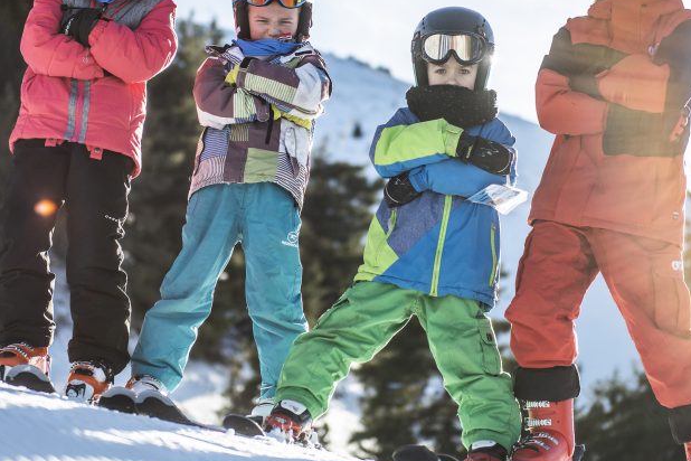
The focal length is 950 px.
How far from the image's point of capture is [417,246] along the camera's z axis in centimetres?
393

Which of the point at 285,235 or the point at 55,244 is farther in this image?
the point at 55,244

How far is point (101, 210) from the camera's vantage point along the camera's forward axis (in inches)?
161

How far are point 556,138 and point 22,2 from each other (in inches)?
1382

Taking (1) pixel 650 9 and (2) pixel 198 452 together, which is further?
(1) pixel 650 9

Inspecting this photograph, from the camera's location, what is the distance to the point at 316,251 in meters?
21.5

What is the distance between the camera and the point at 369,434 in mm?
20896

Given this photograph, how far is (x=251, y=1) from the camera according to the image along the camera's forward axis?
4.48 m

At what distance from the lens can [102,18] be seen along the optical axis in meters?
4.14

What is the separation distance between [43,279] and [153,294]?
1925 cm

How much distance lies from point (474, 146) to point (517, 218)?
2098 inches

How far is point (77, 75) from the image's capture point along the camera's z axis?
13.5 feet

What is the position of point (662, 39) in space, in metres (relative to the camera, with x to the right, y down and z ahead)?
(1.29, -0.78, 3.88)

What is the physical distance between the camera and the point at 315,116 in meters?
4.49

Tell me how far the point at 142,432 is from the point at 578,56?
2456 millimetres

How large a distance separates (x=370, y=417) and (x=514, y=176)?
17.5 m

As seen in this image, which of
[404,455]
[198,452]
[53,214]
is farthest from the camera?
[53,214]

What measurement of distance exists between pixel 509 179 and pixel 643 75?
673 millimetres

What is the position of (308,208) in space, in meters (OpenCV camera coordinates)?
(-0.86, -0.50, 21.65)

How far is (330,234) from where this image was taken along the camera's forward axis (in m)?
21.6

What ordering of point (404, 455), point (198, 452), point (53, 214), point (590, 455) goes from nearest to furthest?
1. point (198, 452)
2. point (404, 455)
3. point (53, 214)
4. point (590, 455)

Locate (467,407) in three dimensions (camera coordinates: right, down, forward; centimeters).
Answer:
(49, 71, 385)
